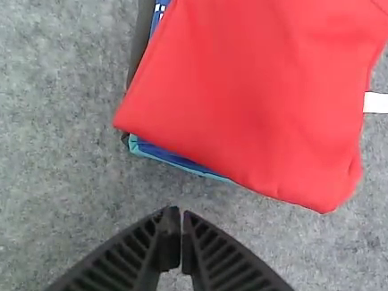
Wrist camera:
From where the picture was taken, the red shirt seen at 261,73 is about 243 mm away.
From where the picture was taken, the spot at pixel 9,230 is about 255 mm away.
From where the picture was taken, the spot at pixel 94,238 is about 270 mm away.
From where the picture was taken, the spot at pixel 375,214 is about 342 mm away.
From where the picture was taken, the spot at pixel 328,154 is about 239 mm away.
